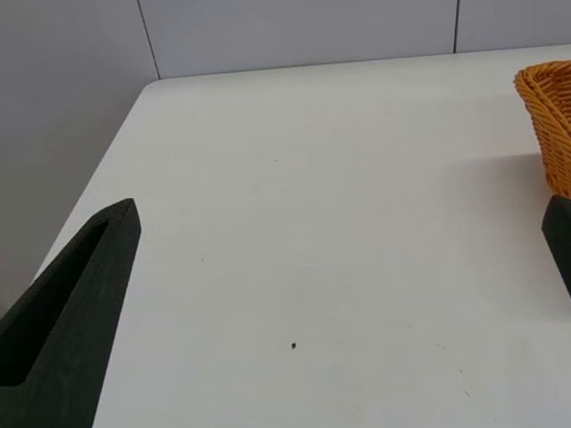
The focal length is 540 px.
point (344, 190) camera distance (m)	0.498
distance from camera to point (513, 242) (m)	0.419
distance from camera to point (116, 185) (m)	0.543
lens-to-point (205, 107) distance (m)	0.655
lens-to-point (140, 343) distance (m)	0.381
